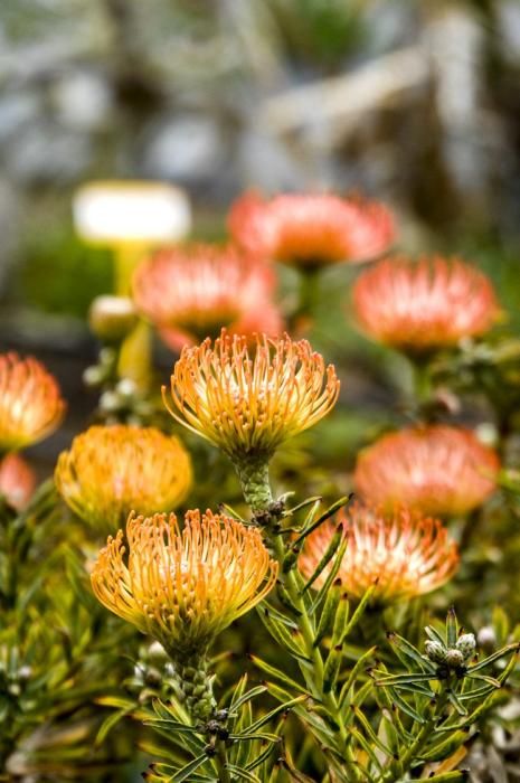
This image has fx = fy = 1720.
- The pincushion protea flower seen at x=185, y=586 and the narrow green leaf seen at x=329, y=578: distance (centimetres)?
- I'd say 7.4 cm.
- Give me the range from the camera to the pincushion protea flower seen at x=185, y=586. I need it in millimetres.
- 787 mm.
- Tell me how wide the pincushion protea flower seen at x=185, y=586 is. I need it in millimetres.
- I'd say 92 mm.
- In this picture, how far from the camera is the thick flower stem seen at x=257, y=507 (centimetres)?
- It's roughly 84.0 cm from the lens.
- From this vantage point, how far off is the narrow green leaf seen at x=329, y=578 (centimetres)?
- I'd estimate 81.8 cm.
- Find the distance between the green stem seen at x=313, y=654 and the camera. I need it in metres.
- I'd estimate 0.824 m.
